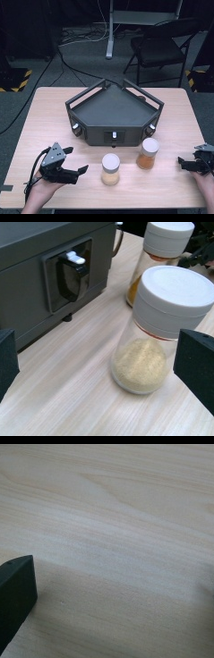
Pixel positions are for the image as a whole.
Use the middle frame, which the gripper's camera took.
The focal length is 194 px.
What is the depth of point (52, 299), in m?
0.199
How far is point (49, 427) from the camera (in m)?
0.155
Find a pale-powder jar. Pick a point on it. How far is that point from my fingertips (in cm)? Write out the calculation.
Where the fingertips would meet: at (95, 342), depth ≈ 11.4 cm
Pale-powder jar: at (162, 329), depth ≈ 12.7 cm
Forward = object depth - fingertip depth = 12.7 - 11.4 = 1.3 cm
Right of the fingertips ≈ 4.5 cm
Down from the fingertips ≈ -0.7 cm
Straight-line distance = √(forward² + right² + down²) = √(1.3² + 4.5² + (-0.7)²) = 4.7 cm
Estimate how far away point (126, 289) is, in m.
0.300
